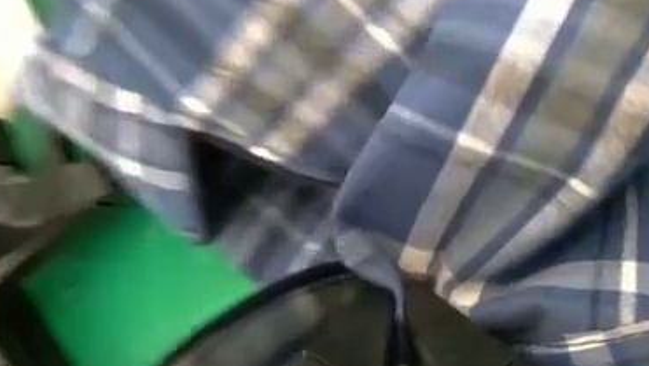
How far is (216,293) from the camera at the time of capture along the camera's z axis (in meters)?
0.183

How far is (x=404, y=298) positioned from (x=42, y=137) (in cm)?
16.3

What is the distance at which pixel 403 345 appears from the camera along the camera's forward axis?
89 millimetres

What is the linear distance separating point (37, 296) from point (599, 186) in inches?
8.25

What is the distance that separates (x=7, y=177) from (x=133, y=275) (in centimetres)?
5.6

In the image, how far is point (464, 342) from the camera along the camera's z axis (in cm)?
7.6

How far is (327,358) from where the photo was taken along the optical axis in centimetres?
7.1

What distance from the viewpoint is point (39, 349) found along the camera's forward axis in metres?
0.211

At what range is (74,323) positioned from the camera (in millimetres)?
214

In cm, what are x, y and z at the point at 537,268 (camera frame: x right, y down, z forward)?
(4.5, 1.8, 11.8)

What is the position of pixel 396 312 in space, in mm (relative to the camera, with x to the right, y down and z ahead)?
(12, 21, 90)

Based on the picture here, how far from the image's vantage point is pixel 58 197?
0.187 meters

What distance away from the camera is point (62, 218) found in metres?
0.186

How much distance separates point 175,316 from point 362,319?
12.2cm

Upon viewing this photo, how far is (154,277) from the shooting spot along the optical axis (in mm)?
197

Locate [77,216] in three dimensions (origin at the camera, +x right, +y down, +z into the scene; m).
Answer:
(-0.082, 0.011, 0.187)
